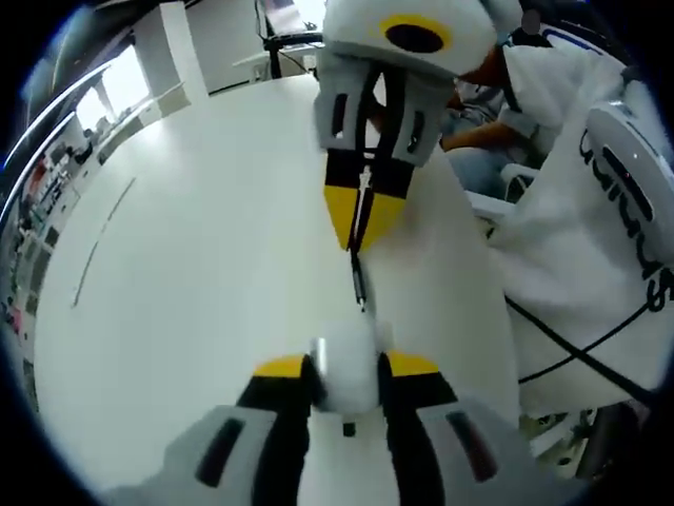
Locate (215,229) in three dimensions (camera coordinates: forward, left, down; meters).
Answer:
(0.195, 0.126, -0.023)

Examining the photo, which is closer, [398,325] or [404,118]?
[404,118]

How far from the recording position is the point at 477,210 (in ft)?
1.419

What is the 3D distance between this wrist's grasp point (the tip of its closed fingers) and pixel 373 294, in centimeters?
4.4

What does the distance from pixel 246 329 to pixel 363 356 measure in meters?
0.091

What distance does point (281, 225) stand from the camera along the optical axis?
19.2 cm

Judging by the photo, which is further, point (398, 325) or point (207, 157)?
point (207, 157)

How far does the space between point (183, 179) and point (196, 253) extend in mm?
158

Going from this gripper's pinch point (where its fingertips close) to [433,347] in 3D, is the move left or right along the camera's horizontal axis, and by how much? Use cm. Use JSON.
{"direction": "right", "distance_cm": 6.4}

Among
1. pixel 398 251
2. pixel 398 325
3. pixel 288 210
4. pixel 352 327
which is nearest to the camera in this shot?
pixel 352 327

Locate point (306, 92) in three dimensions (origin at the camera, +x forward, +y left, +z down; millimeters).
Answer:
(398, 78, -358)

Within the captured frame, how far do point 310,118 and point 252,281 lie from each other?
0.918ft

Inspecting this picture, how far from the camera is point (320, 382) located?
0.312 ft

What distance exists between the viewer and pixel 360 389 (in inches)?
3.59

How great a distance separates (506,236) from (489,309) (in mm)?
263

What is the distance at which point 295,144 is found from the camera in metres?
0.264

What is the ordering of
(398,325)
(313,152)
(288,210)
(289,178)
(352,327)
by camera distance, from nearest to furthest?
1. (352,327)
2. (398,325)
3. (288,210)
4. (289,178)
5. (313,152)

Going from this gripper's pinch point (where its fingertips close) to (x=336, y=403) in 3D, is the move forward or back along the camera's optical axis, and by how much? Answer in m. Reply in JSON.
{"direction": "back", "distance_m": 0.035}

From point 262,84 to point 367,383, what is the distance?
0.740 meters

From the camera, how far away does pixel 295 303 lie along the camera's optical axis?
154mm

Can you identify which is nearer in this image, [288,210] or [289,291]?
[289,291]

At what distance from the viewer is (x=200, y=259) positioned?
0.582 feet

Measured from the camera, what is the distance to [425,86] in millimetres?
98

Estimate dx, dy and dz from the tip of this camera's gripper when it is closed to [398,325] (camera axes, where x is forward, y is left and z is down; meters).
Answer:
(0.017, -0.041, -0.001)

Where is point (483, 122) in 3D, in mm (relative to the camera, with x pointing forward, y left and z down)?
(609, -544, -494)

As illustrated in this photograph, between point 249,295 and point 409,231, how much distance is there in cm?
14.0

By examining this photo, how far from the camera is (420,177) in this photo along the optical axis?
0.716ft
